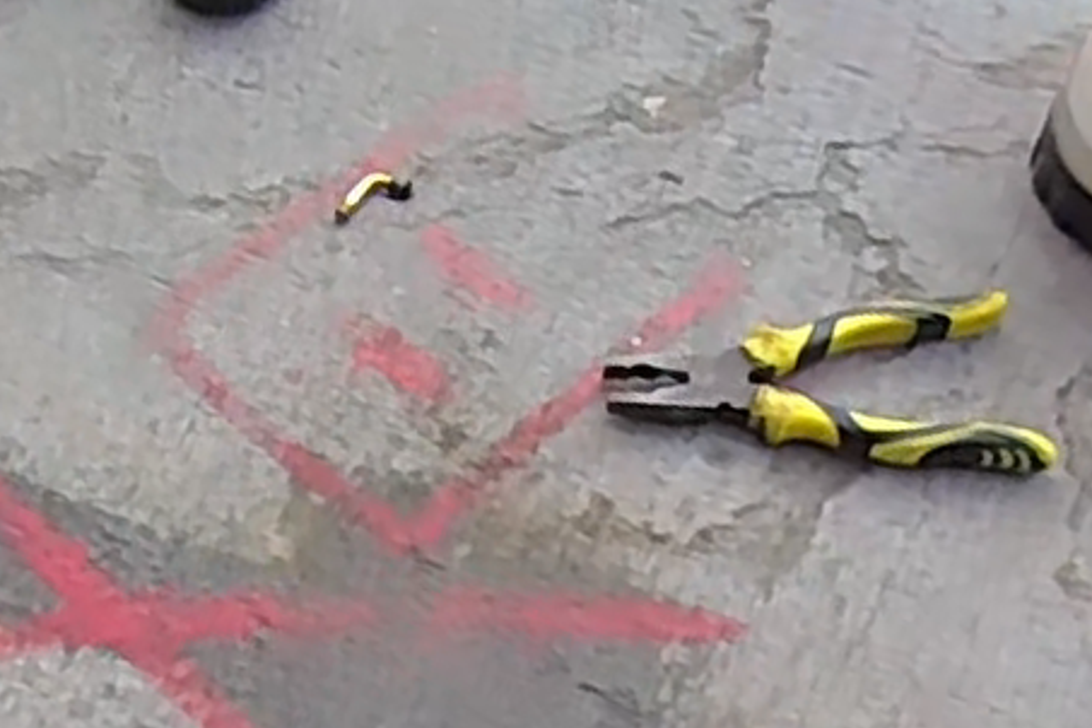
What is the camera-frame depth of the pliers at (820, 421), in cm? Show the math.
Opposite edges: (602, 378), (998, 329)
Physical size across the view ≈ 18.1 cm
Apparent size = √((998 − 602)² + (378 − 329)²) = 399 px
Focal length ≈ 1500 px
Depth = focal length × physical size ÷ apparent size = 1500 × 18.1 ÷ 399 = 68.0 cm
